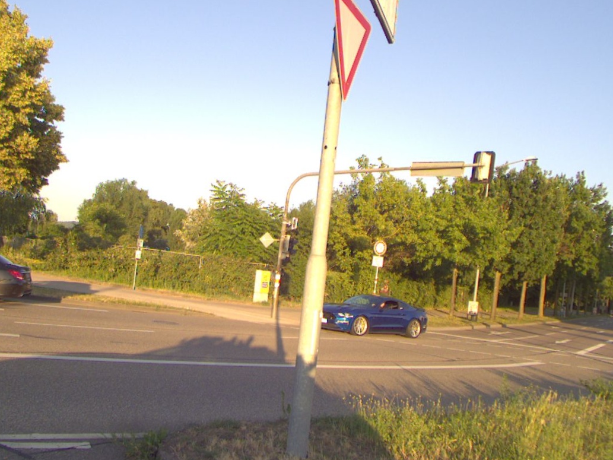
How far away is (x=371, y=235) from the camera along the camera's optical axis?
3374 centimetres

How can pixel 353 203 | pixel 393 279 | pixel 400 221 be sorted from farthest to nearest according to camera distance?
pixel 393 279 > pixel 353 203 > pixel 400 221

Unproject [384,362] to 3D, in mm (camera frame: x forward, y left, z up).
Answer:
(12858, -1678, -2803)

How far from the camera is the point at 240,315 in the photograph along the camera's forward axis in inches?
850

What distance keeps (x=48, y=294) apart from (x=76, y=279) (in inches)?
316

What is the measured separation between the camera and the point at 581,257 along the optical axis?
56217 mm

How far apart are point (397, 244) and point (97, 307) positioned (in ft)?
74.4

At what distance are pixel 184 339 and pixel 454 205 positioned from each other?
24.8 meters

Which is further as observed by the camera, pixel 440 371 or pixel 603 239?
pixel 603 239

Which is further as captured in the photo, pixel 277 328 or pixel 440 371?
pixel 277 328

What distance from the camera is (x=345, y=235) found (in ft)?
111

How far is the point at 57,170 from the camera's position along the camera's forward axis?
23.1 m

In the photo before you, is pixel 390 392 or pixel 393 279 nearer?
pixel 390 392

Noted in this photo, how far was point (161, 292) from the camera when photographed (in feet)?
82.8

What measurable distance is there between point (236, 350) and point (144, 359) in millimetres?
2967

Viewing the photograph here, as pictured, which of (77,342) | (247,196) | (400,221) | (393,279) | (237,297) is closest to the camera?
(77,342)

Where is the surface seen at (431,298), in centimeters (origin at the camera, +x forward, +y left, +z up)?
(4686, -965, -523)

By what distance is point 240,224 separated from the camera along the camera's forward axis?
30845 mm

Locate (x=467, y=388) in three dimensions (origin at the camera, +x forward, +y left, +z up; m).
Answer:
(10.39, -2.78, -2.66)

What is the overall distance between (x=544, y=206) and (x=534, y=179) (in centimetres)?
234

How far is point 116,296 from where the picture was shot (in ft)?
71.6

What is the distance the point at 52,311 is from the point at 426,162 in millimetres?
12616

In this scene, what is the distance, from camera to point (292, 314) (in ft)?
81.8
